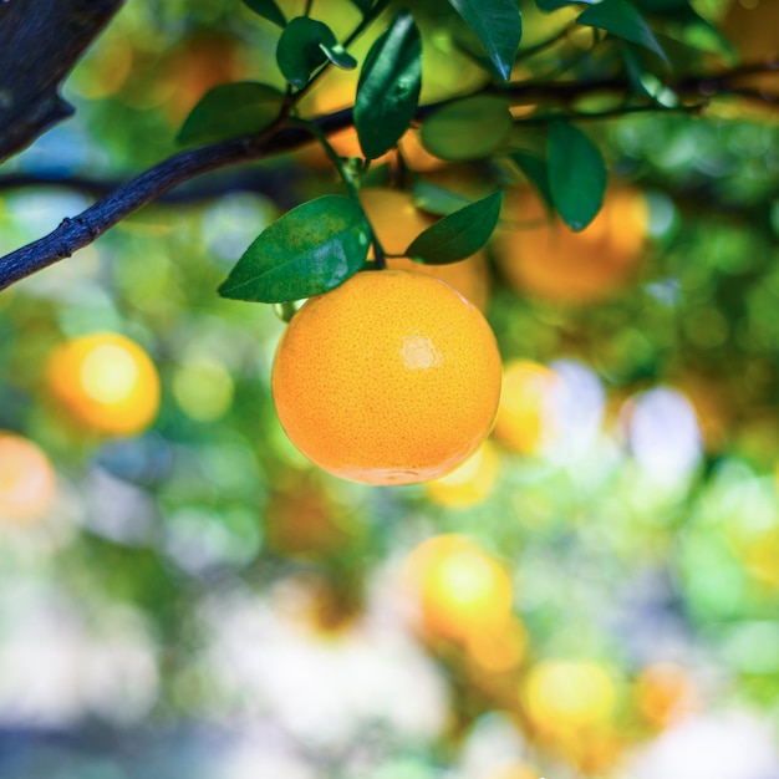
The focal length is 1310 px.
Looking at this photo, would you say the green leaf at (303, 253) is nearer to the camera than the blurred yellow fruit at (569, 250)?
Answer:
yep
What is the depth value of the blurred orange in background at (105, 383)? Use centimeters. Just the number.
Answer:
76.1
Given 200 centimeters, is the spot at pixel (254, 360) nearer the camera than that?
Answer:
yep
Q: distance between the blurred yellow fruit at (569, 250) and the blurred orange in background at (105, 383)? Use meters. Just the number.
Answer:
0.281
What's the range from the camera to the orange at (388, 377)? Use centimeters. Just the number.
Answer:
42.2
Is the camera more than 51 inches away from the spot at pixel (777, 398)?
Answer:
nope
